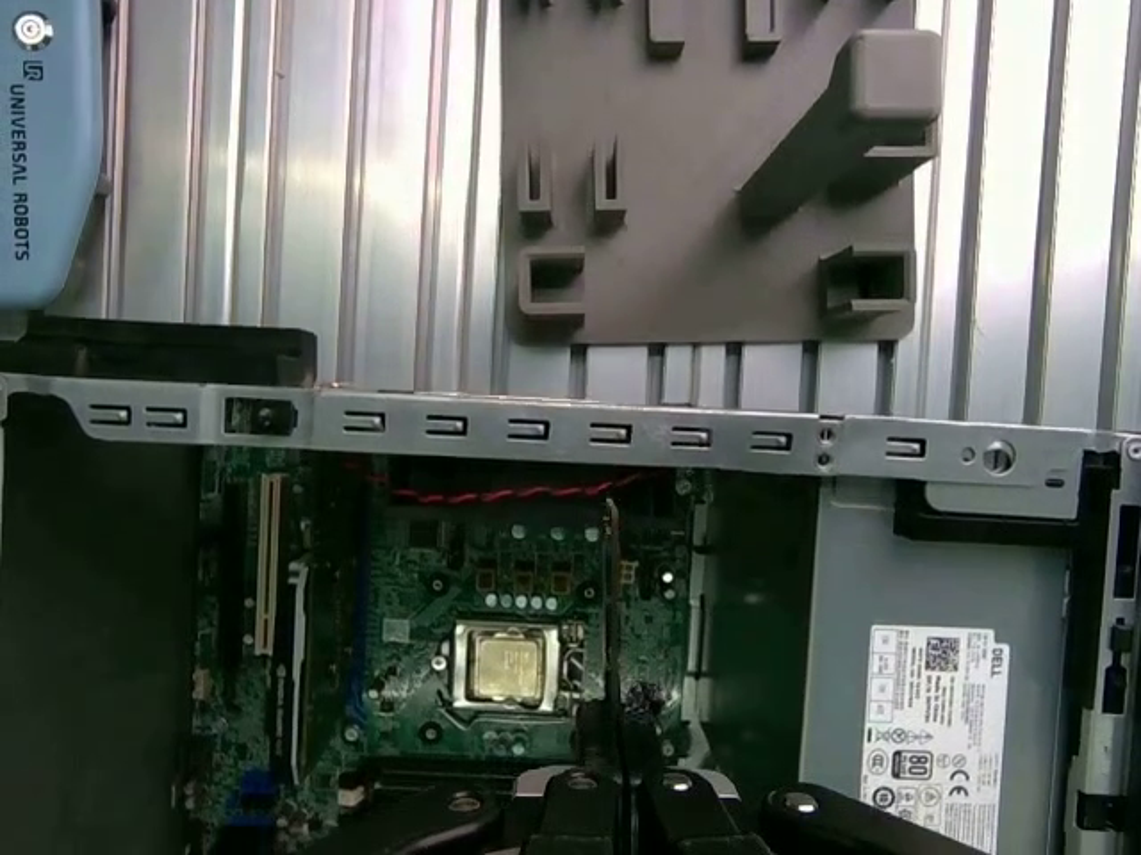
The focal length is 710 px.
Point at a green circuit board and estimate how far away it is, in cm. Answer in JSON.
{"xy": [410, 633], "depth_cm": 35.0}
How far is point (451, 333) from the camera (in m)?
0.36
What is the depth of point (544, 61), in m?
0.35
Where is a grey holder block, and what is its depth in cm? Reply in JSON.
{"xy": [865, 280], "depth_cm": 33.8}
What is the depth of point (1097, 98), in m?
0.36
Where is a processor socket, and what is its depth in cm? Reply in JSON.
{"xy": [505, 663], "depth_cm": 34.5}
